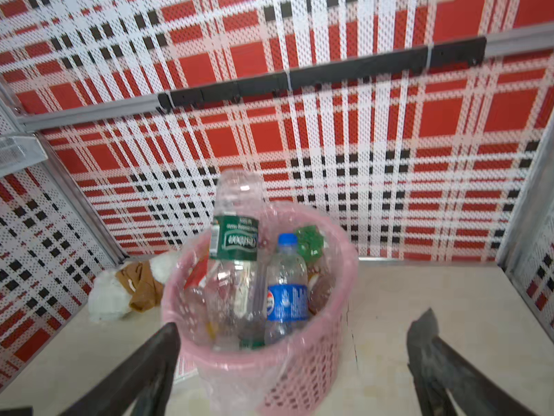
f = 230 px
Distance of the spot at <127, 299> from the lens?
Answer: It's 60 cm away.
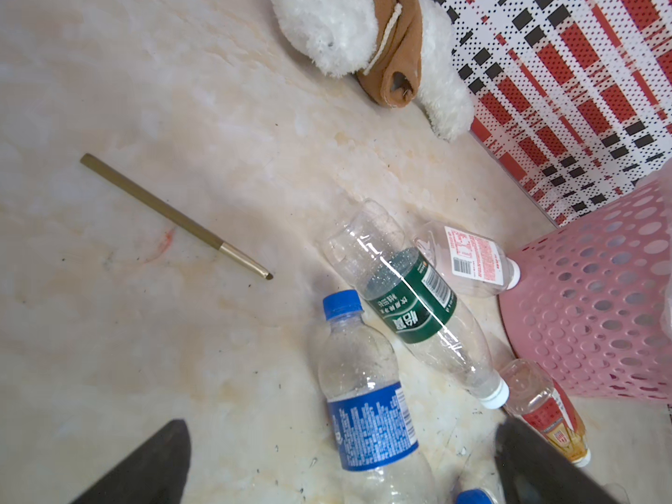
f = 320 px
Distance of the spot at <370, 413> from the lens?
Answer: It's 21 cm away.
